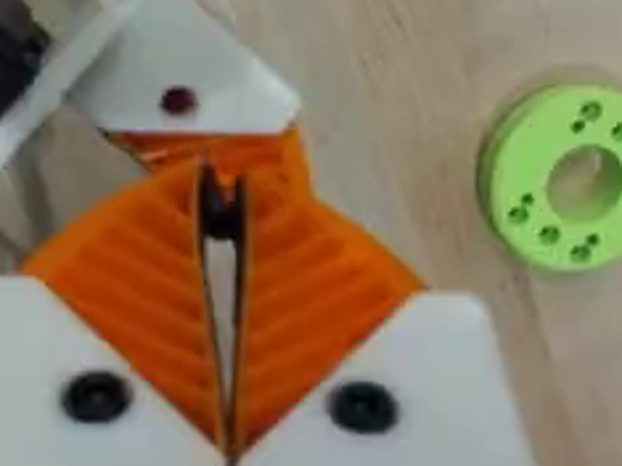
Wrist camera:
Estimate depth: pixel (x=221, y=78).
Roughly 243 mm
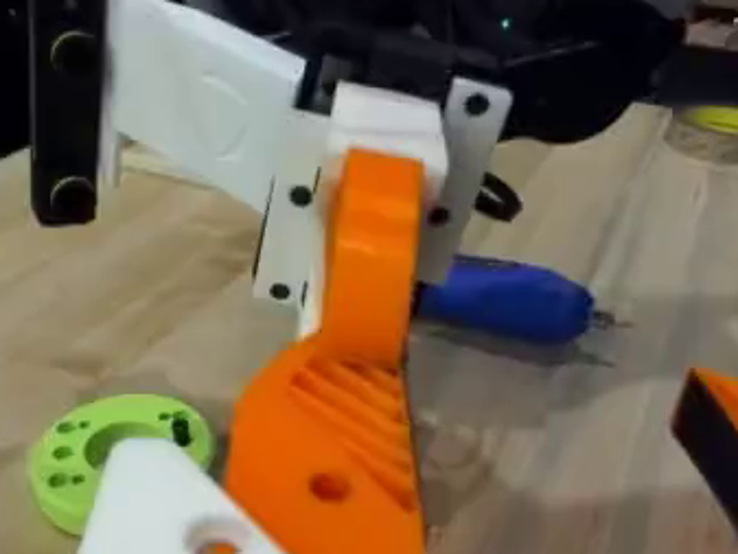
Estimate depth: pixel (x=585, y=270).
Roughly 596 mm
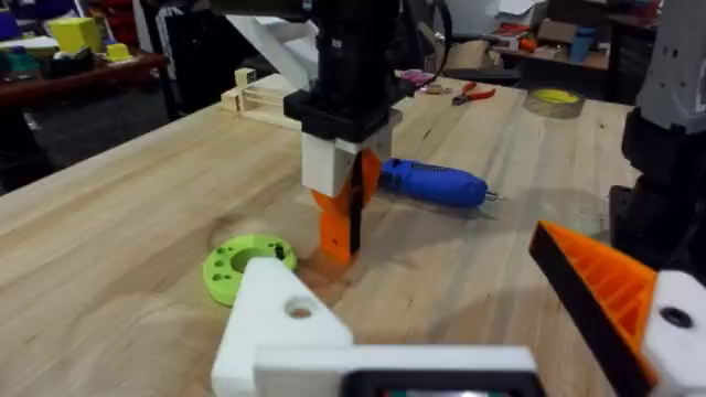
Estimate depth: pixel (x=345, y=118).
Roughly 271 mm
